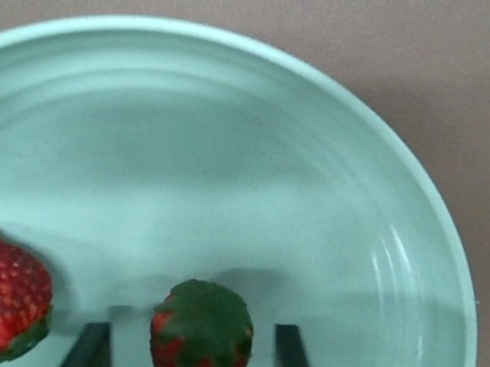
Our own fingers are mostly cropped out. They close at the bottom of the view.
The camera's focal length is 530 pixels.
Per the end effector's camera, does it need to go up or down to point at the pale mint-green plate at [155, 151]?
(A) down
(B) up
B
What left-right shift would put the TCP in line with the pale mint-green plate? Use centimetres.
Left by 1.0 centimetres.
